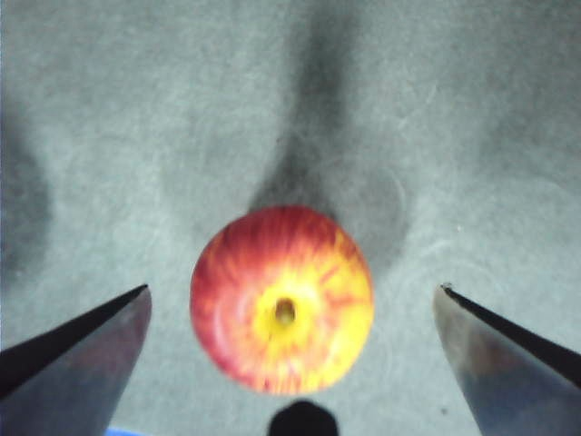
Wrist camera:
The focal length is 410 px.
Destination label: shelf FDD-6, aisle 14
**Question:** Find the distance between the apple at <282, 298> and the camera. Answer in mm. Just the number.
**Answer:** 151

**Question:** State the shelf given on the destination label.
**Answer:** The shelf given is FDD-6.

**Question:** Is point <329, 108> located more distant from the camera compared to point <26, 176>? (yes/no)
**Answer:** no

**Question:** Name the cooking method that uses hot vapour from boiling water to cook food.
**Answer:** Steaming

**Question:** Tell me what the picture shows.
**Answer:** The picture shows a red and yellow apple seen from above on a mottled grey surface, with gripper fingers reaching in from the lower corners.

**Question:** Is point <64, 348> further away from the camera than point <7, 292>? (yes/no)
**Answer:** no

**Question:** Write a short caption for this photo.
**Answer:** A red and yellow apple sits on a grey surface between the gripper's fingers.

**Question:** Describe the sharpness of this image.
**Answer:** Slightly soft and blurry

